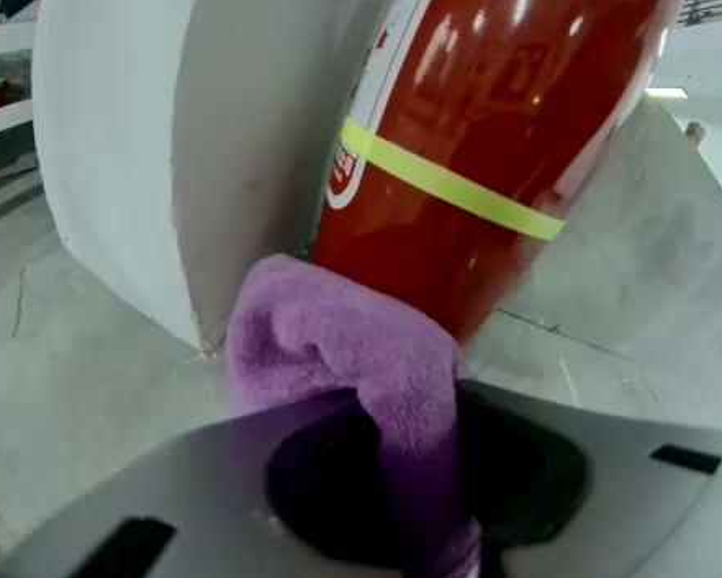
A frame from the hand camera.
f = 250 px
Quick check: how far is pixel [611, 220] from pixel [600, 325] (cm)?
16.0 cm
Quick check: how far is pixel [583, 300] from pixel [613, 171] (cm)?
16.2 cm
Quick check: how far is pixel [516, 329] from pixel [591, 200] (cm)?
17.4 cm
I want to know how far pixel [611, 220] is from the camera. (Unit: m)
0.166 m
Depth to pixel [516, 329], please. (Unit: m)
0.263 m
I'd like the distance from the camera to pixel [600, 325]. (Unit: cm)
24.0 cm
